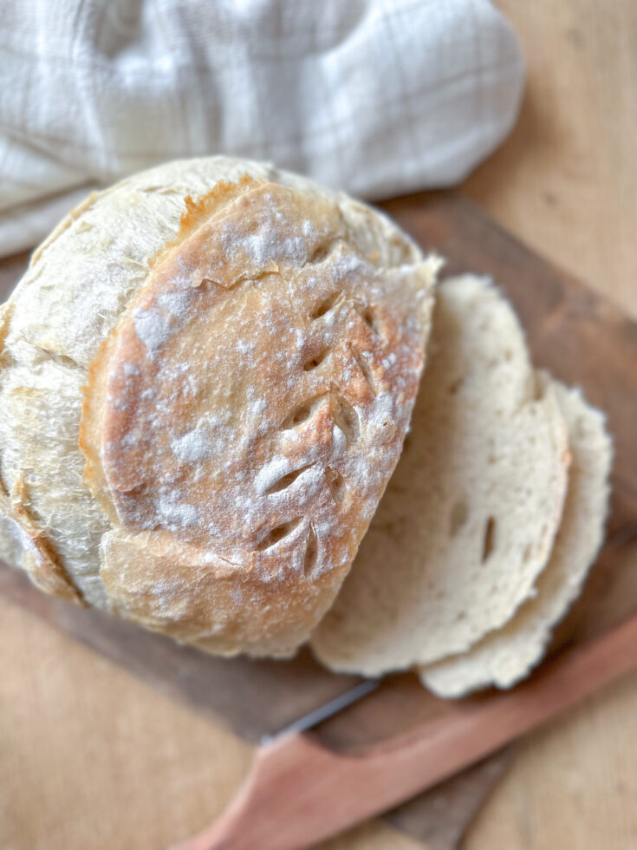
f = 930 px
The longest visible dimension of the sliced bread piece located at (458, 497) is 16.0 cm.
